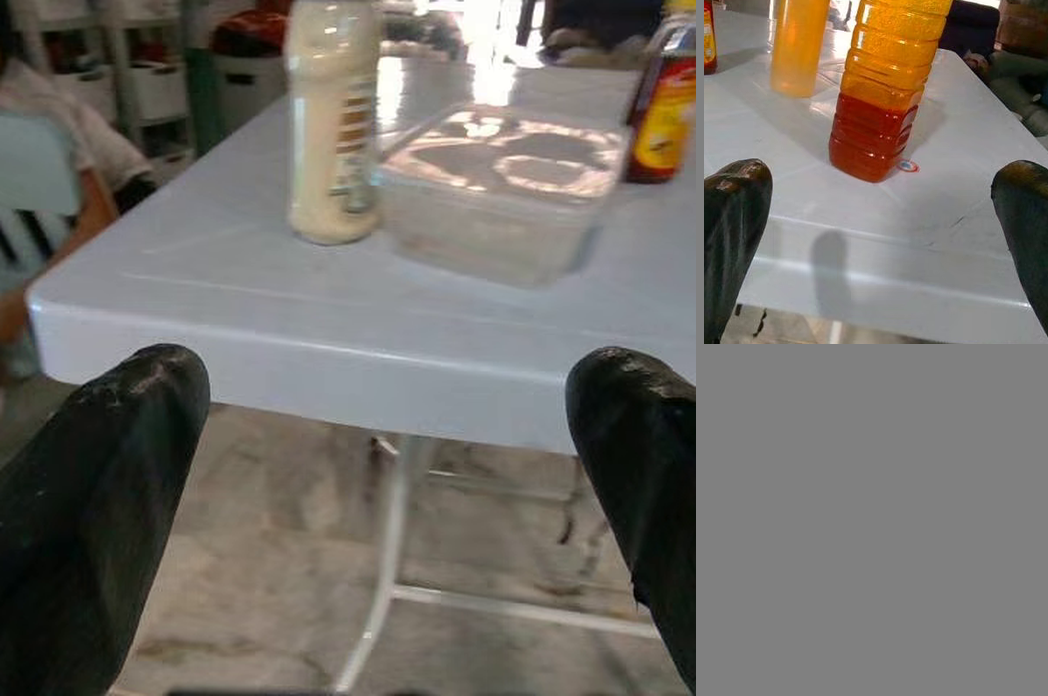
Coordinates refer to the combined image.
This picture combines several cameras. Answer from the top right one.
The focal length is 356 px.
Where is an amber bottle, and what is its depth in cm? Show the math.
Pixel: (897, 61)
Opposite edges: (847, 50), (930, 69)
Span in pixels = √((930 − 847)² + (69 − 50)²) = 85 px
Actual span ≈ 6.0 cm
Distance from the camera = focal length × actual span ÷ span in pixels = 356 × 6.0 ÷ 85 = 25.1 cm
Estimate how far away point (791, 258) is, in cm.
19.3
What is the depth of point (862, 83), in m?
0.25
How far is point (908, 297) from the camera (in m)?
0.19
